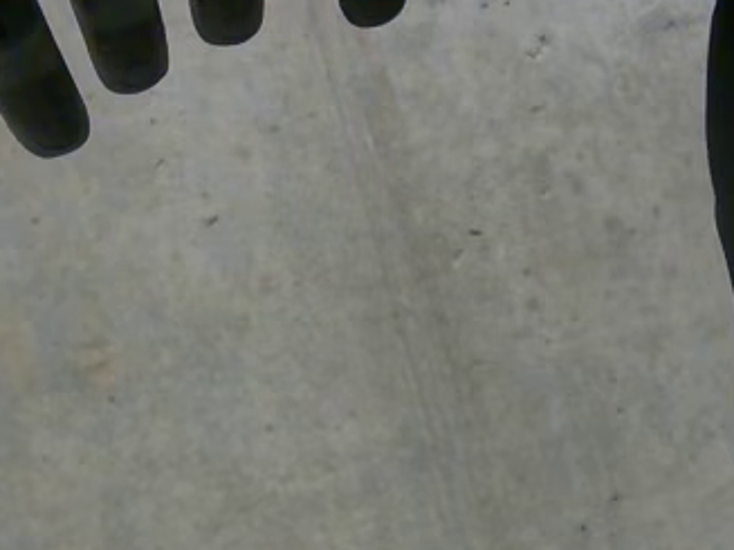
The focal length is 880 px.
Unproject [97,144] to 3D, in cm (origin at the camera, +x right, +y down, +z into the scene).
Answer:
(-20.9, -10.0, 70.8)

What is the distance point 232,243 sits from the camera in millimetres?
718

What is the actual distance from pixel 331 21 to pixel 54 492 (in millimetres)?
439

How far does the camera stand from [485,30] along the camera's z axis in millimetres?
784

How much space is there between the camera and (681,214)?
80.1 centimetres

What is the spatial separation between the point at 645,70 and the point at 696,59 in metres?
0.055

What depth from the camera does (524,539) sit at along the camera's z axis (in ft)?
2.415

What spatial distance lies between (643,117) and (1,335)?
574 mm

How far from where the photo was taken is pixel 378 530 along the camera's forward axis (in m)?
0.712

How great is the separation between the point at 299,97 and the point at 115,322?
9.27 inches

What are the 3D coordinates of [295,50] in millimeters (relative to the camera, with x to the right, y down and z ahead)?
(-58, -183, 749)

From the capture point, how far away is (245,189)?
0.727m

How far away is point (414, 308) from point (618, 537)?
0.274 meters

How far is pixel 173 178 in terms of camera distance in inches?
28.20

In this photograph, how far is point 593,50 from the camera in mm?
802

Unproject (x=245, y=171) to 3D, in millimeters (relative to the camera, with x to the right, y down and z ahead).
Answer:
(-97, -82, 728)

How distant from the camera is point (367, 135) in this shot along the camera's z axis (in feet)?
2.467

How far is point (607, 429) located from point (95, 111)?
1.646 feet
